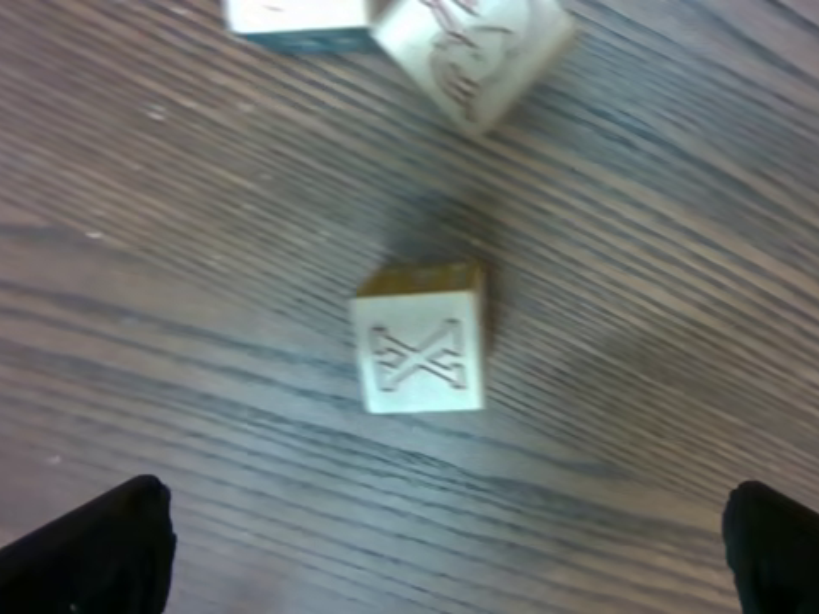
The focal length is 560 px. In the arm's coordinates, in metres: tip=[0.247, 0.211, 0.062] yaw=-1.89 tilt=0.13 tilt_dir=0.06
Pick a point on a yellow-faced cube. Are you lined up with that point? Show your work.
Yellow-faced cube: pixel (418, 304)
Where the gripper would land: (469, 395)
Offset right in the picture ≈ -0.012 m
Offset up in the picture ≈ 0.022 m
Picture right, in the arm's axes = (cos(yaw), sin(yaw)) = (cos(-1.89), sin(-1.89)) = (-0.314, -0.949)
Picture up, in the arm's axes = (-sin(yaw), cos(yaw)) = (0.949, -0.314)
Move = offset right × picture right + offset up × picture up = -0.012 × (-0.314, -0.949) + 0.022 × (0.949, -0.314) = (0.025, 0.004) m
Goal = tip + move = (0.247, 0.211) + (0.025, 0.004) = (0.272, 0.215) m
Length of the move = √(0.025² + 0.004²) = 0.025 m
Lined up (within 0.02 m)? 0.025 ≥ 0.02, so no
